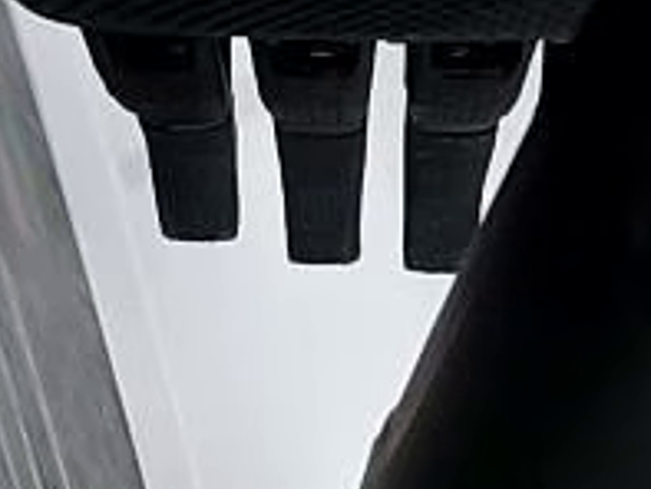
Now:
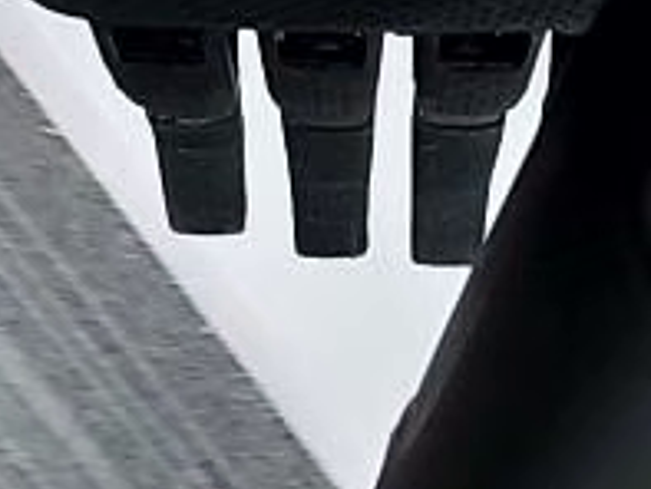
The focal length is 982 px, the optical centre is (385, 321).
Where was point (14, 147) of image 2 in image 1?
[47, 294]
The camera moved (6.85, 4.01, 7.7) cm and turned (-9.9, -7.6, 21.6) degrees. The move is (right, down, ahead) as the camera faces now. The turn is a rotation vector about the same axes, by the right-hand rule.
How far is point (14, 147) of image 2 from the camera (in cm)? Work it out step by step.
In image 1: (47, 294)
Lens distortion: small
Without the rotation = (47, 294) rotated by (9.9, 7.6, -21.6) degrees = (164, 230)
Shift in x = 164 − 14 = 150 px
Pixels from centre = 164 − 385 = -221 px
Depth = (focal length × move right − pixels from centre × move ahead) ÷ shift = (982 × 6.85 − (-221) × 7.7) ÷ 150 = (6726.7 − (-1701.7)) ÷ 150 = 8428.4 ÷ 150 = 56.2 cm
